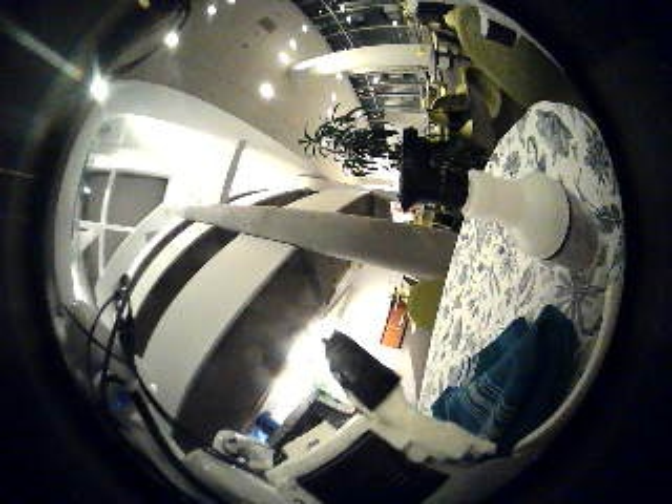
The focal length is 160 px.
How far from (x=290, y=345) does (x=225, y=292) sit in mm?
1435

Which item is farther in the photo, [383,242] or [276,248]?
[276,248]

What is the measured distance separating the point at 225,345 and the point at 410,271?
7.232ft

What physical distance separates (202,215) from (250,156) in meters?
2.34

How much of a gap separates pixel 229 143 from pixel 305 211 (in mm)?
3787

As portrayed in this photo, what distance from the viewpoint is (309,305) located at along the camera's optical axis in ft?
8.98

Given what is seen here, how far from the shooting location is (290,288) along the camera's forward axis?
2217mm

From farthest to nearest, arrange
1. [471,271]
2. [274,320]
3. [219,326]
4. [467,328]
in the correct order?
1. [274,320]
2. [219,326]
3. [471,271]
4. [467,328]

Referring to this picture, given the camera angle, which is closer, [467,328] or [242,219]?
[467,328]

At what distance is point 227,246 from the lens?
93.76 inches

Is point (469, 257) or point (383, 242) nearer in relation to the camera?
point (469, 257)

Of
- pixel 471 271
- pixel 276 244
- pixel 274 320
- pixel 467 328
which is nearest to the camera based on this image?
pixel 467 328

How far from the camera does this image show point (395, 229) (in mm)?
1755

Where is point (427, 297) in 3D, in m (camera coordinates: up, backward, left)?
(-0.428, -1.263, -0.816)

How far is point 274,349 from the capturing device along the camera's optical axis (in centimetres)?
204.0

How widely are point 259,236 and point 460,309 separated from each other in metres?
2.76

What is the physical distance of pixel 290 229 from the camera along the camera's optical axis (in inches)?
90.01

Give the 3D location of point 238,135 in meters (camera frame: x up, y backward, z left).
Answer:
(2.885, -3.141, 2.451)

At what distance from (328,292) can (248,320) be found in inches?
74.01

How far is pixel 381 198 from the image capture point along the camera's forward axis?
4880 mm

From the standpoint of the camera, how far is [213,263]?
207.2cm

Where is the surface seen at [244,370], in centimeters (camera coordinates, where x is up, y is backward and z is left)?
(-155.8, -155.0, 114.7)

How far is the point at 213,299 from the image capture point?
1591mm
